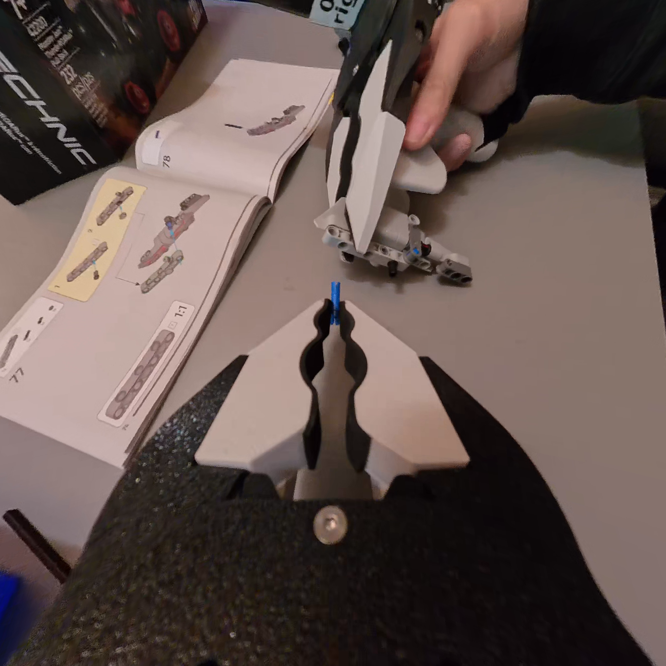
Depth reading at the point at column 607, row 354? A rough figure will do.
Answer:
~6 inches
What depth would a depth sensor at the camera report for the grey table near column 504, row 342? A rough figure will do.
Answer:
~7 inches
The open instruction booklet near column 144, row 252 is how far from the camera? A rough figure will do.
Answer:
~8 inches
How far away from the viewer does the grey lego assembly near column 392, row 248 sit? A rough figure will do.
Answer:
~6 inches
Range to the point at column 20, row 19? A rough figure will do.
Answer:
~7 inches
